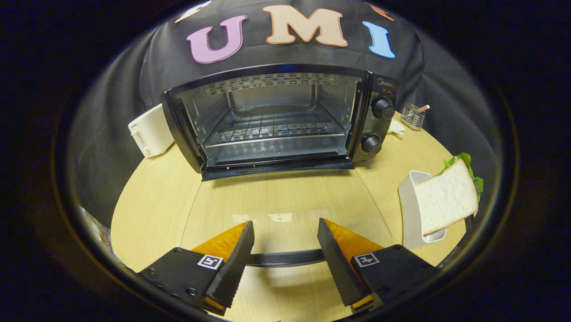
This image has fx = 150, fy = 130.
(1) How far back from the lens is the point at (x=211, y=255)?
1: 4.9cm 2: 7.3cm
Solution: 2
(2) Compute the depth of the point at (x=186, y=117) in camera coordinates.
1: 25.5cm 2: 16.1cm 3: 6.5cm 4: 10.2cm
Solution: 2
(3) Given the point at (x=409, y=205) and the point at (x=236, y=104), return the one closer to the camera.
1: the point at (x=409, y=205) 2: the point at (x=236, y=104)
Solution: 1
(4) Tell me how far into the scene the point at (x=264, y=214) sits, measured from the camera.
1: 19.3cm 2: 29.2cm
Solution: 1
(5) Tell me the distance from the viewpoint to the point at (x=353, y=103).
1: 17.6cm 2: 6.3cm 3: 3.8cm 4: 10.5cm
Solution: 1
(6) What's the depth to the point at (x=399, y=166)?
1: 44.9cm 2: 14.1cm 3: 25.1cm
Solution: 3
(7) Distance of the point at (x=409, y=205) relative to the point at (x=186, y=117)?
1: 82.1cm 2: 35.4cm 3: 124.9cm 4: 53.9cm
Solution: 2
